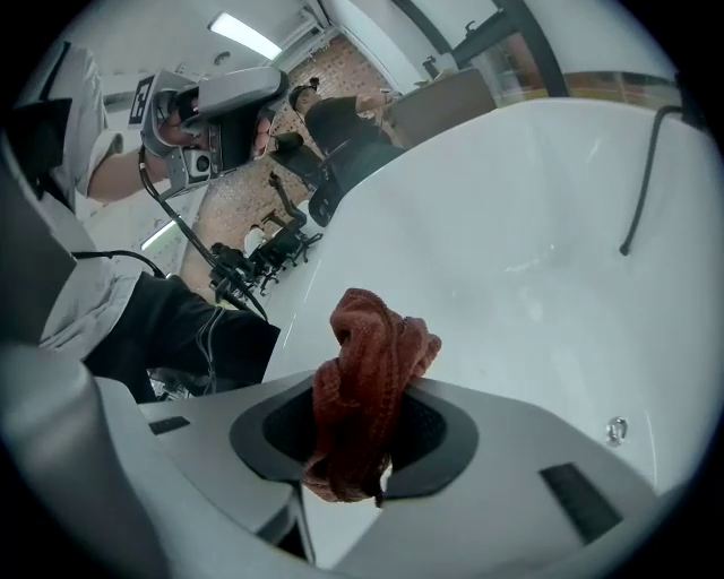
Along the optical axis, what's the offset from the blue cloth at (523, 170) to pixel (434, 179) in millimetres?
Not in this picture
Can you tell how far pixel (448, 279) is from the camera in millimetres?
491
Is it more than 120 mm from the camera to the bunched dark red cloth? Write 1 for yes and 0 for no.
0
